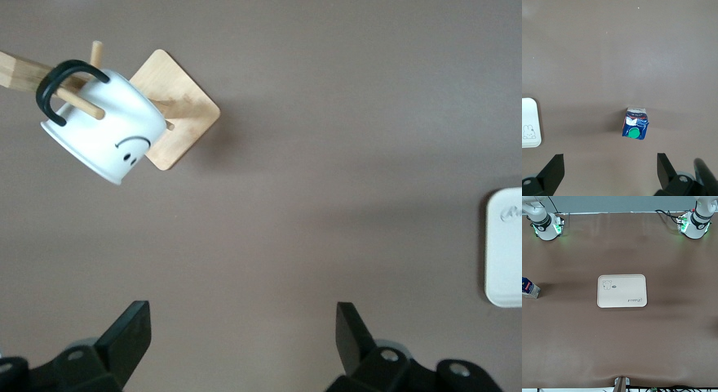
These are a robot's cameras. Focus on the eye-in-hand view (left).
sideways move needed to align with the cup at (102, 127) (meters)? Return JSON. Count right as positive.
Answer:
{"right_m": -0.141}
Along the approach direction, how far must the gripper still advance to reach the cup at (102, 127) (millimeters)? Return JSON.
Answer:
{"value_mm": 143}
